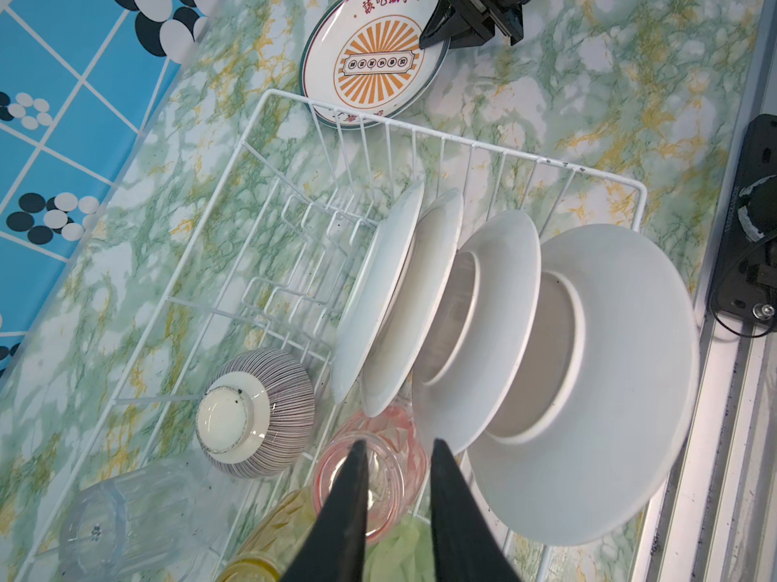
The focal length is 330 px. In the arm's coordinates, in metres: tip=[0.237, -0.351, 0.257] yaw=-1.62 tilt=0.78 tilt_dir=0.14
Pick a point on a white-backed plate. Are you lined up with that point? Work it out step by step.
White-backed plate: pixel (565, 483)
Where the gripper would land if lowered vertically: (429, 411)
Error right in the image ~ 0.072 m
Error up in the image ~ -0.028 m
Image right, in the arm's axes = (cos(yaw), sin(yaw)) = (cos(-1.62), sin(-1.62)) = (-0.049, -0.999)
Image up, in the arm's axes = (-sin(yaw), cos(yaw)) = (0.999, -0.049)
Move = error right * image right + error up * image up = 0.072 * (-0.049, -0.999) + (-0.028) * (0.999, -0.049) = (-0.032, -0.071) m
New position = tip + move = (0.237, -0.351) + (-0.032, -0.071) = (0.205, -0.422) m
Distance to move = sqrt((-0.032)**2 + (-0.071)**2) = 0.078 m
Lined up (within 0.02 m)? 0.078 >= 0.02, so no
